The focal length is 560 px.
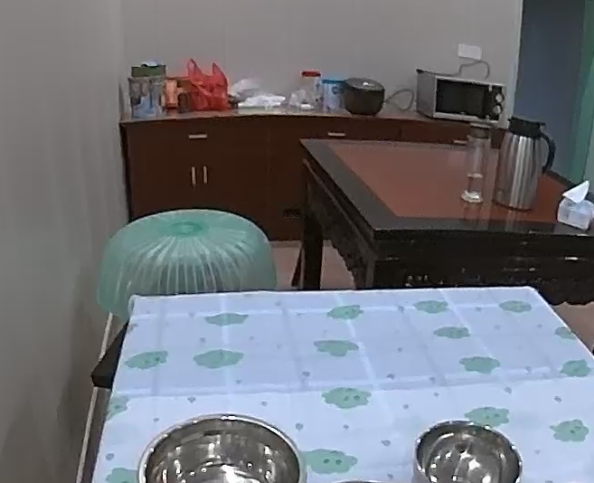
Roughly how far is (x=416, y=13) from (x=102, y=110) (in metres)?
2.100

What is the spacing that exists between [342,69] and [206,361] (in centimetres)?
288.8

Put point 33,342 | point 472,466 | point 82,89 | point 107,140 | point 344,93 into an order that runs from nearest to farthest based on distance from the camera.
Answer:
1. point 472,466
2. point 33,342
3. point 82,89
4. point 107,140
5. point 344,93

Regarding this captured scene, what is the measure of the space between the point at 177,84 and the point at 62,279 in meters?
1.912

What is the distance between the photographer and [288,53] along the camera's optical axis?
128.55 inches

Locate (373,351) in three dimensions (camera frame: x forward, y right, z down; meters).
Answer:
(0.851, 0.122, 0.170)

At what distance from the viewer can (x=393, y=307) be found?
98.5 cm

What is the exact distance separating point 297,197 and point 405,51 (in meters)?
1.226

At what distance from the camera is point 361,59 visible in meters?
3.358

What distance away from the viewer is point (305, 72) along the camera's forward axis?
130.97 inches

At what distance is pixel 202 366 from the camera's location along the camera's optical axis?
79.0 cm

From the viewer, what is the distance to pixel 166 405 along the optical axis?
70.2cm

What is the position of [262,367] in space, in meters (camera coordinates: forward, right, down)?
(0.797, -0.050, 0.185)

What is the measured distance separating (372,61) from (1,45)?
2.706 m

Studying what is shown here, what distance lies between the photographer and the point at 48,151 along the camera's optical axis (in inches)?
54.35

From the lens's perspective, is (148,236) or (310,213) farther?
(310,213)

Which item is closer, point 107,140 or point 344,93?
point 107,140

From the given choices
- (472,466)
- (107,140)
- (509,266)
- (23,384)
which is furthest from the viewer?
(107,140)

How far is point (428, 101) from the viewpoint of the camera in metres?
3.285

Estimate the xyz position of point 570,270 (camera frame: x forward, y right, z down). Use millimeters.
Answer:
(1410, 763, 50)

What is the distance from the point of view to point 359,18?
3269 millimetres

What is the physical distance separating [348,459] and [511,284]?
92.4 centimetres

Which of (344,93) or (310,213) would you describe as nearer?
(310,213)
